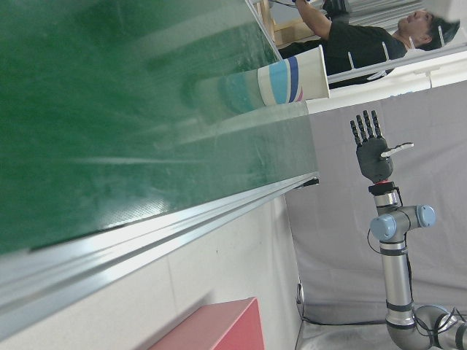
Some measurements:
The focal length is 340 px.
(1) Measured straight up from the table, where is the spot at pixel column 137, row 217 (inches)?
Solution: It's 0.0 inches up.
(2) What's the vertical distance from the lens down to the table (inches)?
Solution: The camera is at 3.3 inches.
